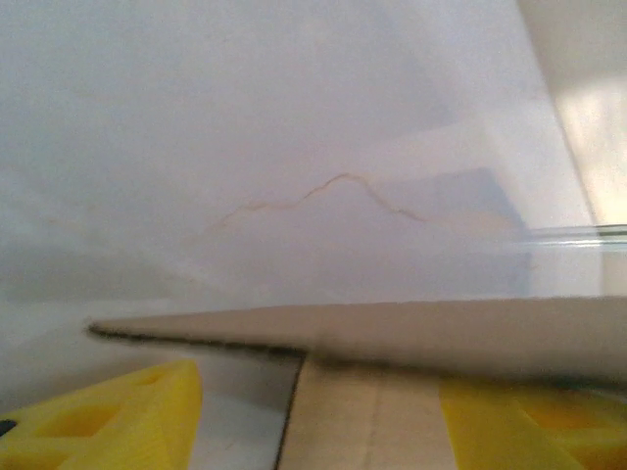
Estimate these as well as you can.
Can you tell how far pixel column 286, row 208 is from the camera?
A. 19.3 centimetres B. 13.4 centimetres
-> B
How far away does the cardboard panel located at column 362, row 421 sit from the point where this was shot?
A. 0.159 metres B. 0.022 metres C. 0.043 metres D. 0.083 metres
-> A
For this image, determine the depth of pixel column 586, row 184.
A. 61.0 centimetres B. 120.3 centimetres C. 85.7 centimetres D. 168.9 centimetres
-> A
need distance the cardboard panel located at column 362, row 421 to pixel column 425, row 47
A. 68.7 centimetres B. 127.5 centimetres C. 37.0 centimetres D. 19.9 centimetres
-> D
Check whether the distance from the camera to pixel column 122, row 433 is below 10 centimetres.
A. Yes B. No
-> A
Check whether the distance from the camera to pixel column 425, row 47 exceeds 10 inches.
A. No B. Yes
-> A
